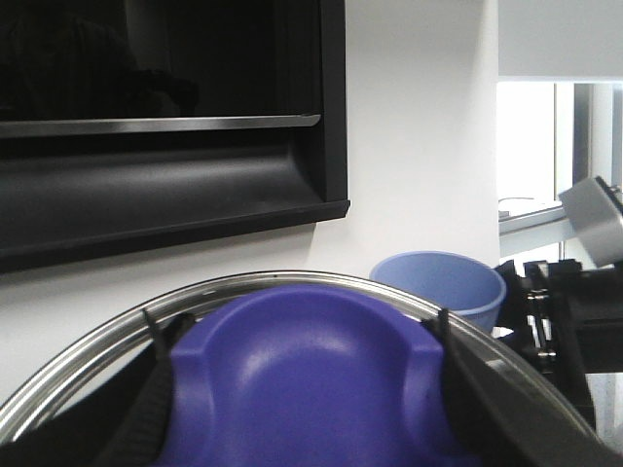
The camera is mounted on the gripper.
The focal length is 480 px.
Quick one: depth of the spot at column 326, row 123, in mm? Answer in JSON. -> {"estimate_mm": 557}
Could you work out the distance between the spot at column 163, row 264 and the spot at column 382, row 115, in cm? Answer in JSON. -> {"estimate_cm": 36.2}
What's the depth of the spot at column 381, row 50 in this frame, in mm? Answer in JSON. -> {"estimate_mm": 670}
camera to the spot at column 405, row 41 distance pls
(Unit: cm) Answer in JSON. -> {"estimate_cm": 69.2}
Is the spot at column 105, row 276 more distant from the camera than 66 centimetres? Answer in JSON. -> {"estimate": false}
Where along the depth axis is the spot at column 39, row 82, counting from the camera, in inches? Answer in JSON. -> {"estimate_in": 17.2}
